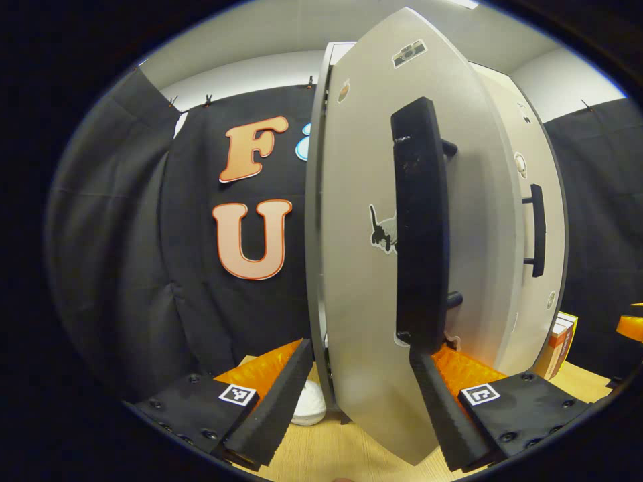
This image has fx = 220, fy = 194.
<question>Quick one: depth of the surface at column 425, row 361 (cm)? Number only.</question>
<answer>9.4</answer>
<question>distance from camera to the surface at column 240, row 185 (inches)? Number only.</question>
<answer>30.8</answer>
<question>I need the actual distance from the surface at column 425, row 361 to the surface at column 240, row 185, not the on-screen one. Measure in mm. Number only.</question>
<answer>852</answer>
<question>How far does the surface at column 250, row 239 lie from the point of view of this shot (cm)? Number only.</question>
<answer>78.1</answer>
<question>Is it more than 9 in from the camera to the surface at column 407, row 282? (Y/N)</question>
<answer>N</answer>
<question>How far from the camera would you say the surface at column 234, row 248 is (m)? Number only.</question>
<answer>0.784</answer>
